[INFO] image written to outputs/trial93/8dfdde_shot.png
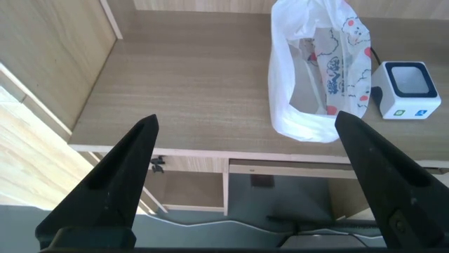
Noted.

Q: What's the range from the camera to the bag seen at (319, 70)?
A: about 0.556 metres
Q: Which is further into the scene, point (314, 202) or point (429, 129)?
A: point (314, 202)
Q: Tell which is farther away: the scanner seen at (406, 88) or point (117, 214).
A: the scanner seen at (406, 88)
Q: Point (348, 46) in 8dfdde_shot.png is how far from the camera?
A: about 0.508 metres
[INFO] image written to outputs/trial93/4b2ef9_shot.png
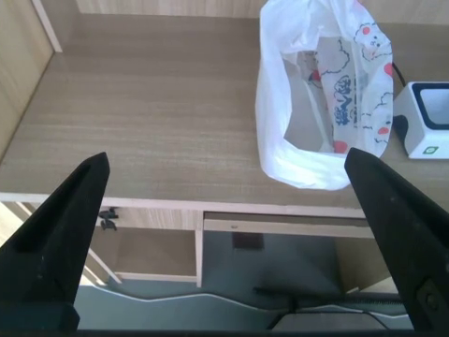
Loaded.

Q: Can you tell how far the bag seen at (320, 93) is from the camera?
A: about 0.582 metres
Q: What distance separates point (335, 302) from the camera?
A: about 1.092 metres
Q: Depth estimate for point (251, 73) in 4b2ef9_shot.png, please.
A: about 0.621 metres
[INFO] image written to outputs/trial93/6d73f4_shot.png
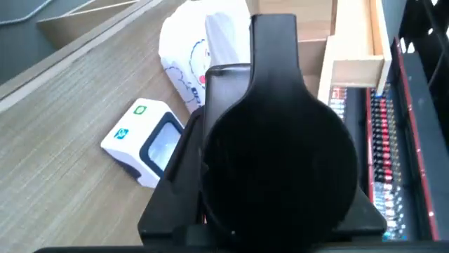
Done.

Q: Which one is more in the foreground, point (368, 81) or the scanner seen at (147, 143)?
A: the scanner seen at (147, 143)
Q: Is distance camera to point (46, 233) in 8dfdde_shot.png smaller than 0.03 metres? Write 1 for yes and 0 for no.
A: 0
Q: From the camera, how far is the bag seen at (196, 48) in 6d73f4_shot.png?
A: about 0.355 metres
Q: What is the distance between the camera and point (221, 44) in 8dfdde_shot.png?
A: about 0.630 metres
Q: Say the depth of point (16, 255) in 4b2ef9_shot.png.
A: about 0.073 metres
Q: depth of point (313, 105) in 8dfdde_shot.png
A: about 0.513 metres
